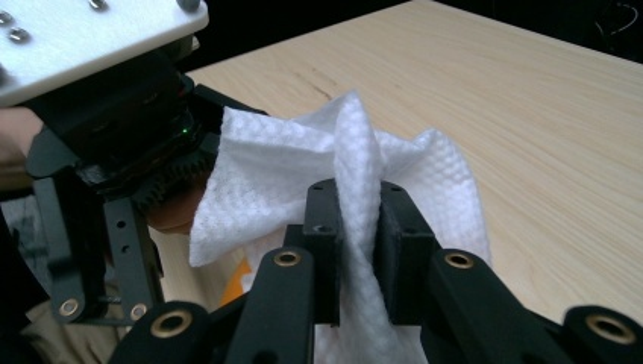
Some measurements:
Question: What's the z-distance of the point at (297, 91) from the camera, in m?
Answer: 0.417

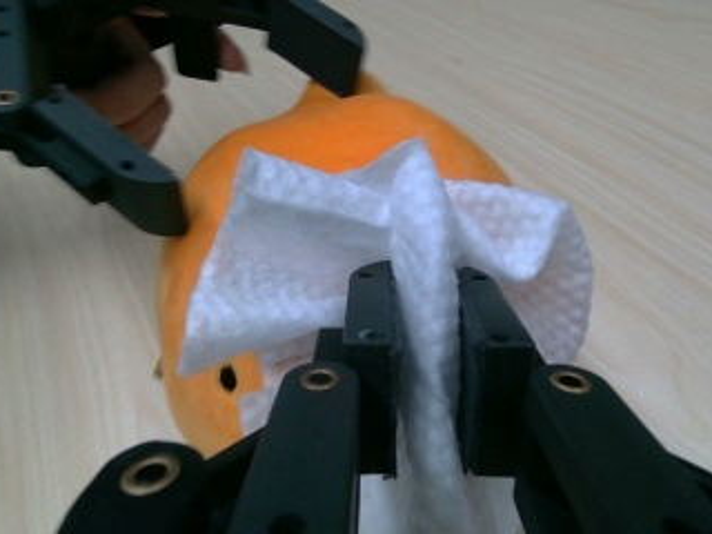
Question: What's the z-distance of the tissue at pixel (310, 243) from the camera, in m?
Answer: 0.110

